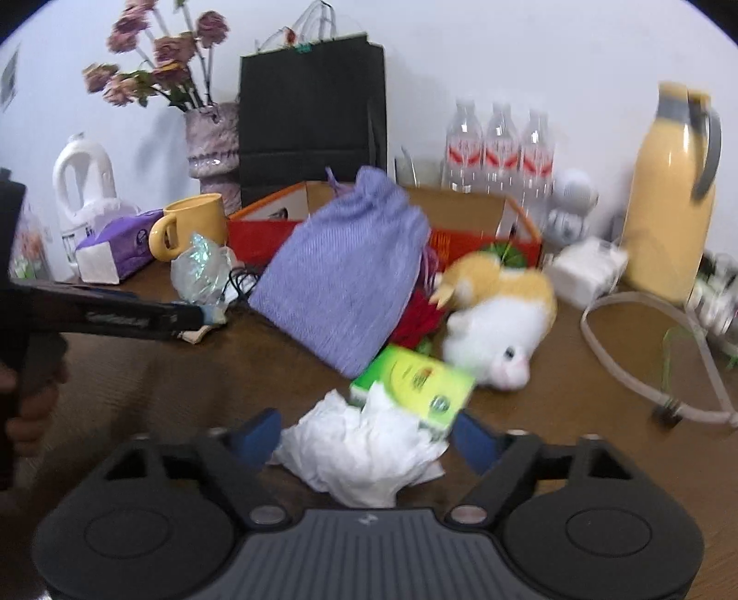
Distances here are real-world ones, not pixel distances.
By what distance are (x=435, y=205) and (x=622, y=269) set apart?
0.952ft

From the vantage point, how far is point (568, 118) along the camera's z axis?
0.438m

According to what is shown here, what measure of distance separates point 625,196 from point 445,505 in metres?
0.644

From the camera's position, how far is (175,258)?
1.405ft

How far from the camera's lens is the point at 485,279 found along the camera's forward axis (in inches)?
10.30

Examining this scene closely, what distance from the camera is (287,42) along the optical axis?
432 millimetres

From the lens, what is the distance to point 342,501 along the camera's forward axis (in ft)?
0.468

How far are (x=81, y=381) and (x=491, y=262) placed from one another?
0.380 m

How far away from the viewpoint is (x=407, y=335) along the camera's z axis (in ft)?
0.795

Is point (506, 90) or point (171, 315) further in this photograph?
point (506, 90)

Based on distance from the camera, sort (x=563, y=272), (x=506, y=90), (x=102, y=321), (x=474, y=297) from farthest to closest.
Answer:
(x=506, y=90) → (x=563, y=272) → (x=474, y=297) → (x=102, y=321)

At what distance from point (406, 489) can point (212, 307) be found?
217 millimetres

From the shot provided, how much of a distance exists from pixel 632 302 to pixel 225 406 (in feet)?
1.491

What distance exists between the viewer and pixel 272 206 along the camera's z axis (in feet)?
1.411

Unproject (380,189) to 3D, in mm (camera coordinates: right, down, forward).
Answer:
(7, -106, 239)

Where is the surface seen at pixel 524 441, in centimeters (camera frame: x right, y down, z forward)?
(4.2, 3.0, 8.4)

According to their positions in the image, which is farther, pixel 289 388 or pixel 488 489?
pixel 289 388

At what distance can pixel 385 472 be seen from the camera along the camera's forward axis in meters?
0.152

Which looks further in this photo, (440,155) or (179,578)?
(440,155)

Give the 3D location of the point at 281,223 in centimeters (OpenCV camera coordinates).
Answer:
(-8.9, -10.9, 32.2)

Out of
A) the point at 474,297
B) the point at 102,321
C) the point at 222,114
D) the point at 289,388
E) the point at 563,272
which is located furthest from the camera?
the point at 222,114

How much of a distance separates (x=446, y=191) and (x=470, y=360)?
0.351 m

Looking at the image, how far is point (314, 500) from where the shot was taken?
0.160 meters
